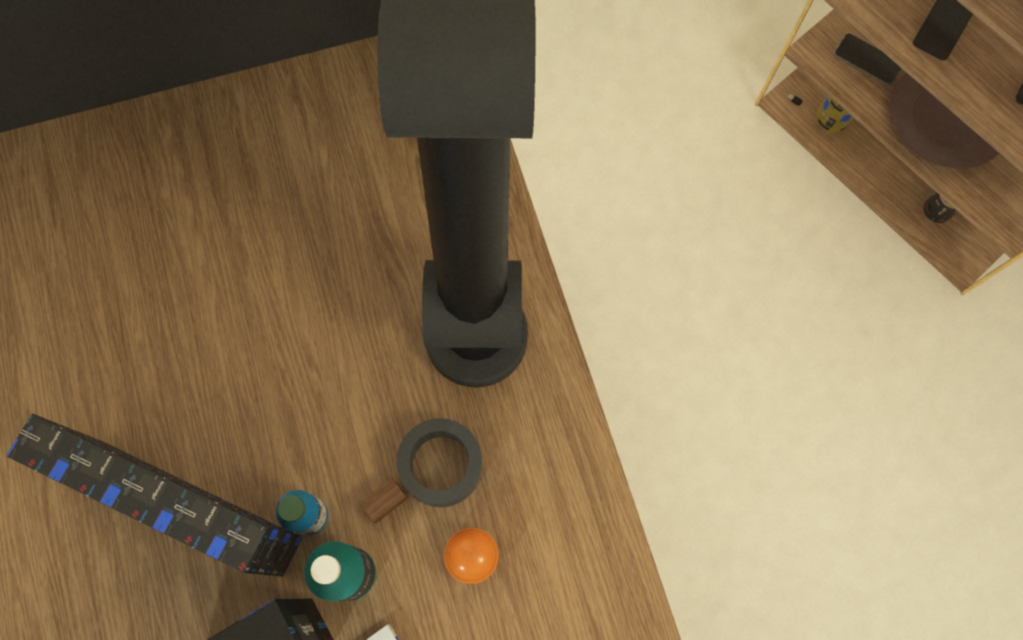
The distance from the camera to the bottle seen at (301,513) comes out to 110 cm.
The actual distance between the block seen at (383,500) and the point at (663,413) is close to 104 cm.
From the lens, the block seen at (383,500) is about 118 cm away.
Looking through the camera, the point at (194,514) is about 102 cm away.
